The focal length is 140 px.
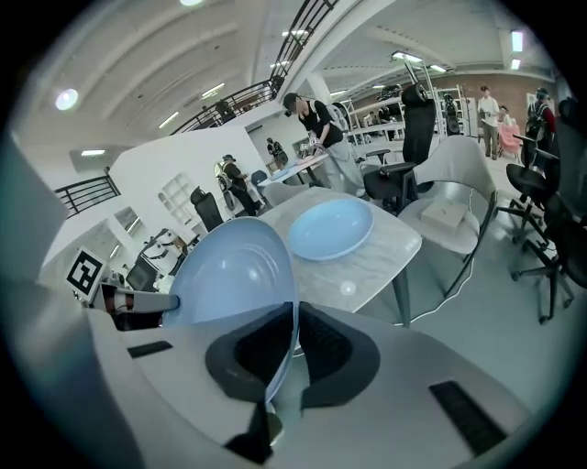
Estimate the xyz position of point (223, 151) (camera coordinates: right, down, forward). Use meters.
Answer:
(-1.887, -2.172, 2.981)

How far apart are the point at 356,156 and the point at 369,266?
4.144 m

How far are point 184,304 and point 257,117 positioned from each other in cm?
589.9

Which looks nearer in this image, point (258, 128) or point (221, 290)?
point (221, 290)

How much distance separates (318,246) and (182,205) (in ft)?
13.684

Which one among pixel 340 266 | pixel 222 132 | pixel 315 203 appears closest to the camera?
pixel 340 266

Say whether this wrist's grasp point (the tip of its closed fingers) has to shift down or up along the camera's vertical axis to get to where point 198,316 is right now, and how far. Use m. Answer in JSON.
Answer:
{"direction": "down", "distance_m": 0.057}

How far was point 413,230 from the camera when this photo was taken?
272 mm

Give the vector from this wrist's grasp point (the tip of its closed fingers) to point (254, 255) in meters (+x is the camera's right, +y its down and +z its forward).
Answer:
(-0.046, -0.029, 0.062)

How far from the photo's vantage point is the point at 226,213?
3600 millimetres

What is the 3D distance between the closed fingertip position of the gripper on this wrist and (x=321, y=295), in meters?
0.185

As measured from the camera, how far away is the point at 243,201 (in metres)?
2.958

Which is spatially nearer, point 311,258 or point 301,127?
point 311,258

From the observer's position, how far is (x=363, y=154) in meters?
3.250

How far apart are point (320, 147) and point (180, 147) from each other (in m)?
3.581

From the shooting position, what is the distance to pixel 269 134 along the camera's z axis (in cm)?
498.9

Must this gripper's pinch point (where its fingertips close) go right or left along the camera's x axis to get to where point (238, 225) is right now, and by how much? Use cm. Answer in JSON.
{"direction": "left", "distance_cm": 7.1}

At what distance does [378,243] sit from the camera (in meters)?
0.296

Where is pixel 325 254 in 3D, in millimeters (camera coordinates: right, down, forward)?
(70, 45, 335)

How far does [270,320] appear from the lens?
8.2cm

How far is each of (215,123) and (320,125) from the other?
193.96 inches

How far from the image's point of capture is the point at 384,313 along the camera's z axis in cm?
73.9

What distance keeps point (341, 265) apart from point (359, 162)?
3.846 meters

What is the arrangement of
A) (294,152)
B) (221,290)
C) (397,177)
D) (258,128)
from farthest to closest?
1. (294,152)
2. (258,128)
3. (397,177)
4. (221,290)

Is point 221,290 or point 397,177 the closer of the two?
point 221,290

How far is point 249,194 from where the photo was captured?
3349mm

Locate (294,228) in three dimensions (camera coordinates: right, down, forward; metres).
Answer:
(-0.006, -0.024, 0.442)
